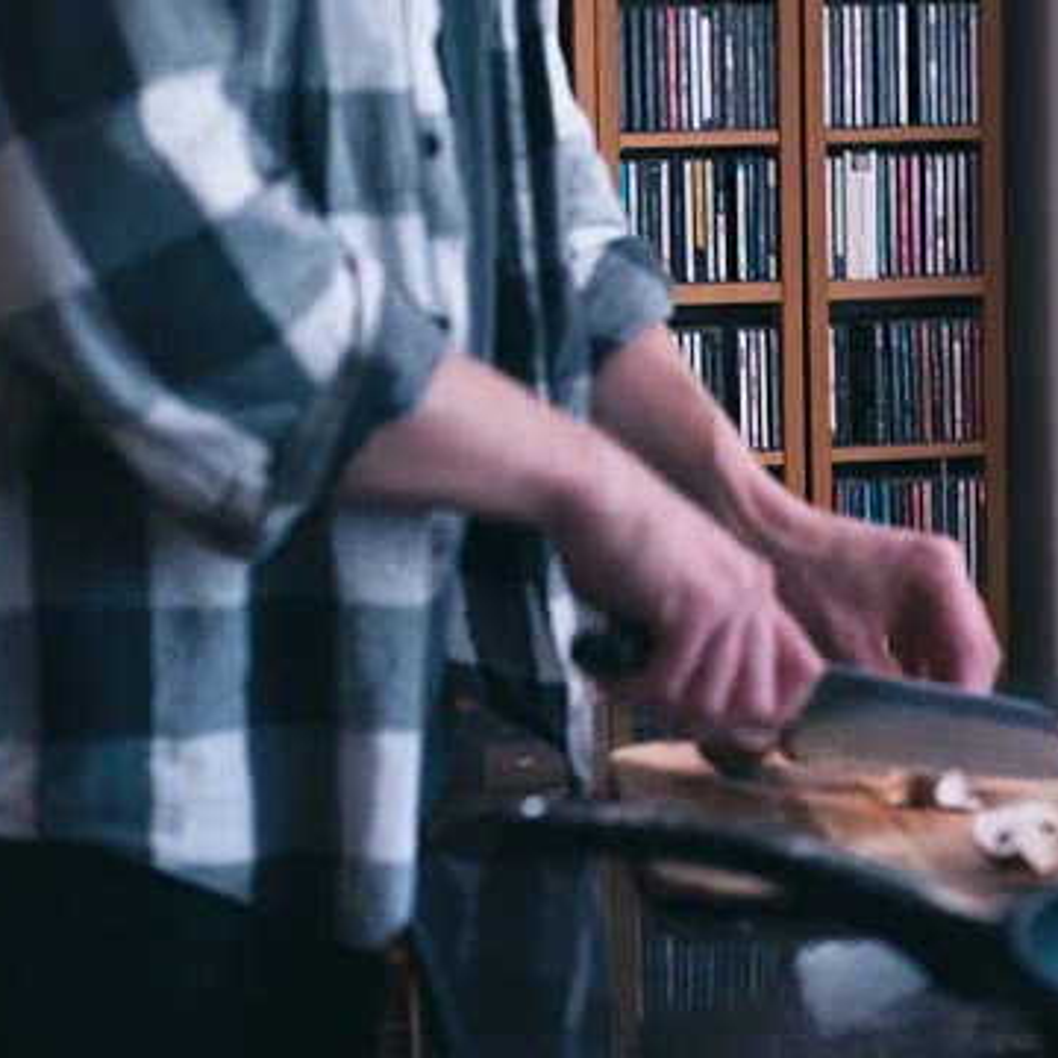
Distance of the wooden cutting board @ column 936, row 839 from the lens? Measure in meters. 2.283
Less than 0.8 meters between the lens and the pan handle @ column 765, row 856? nope
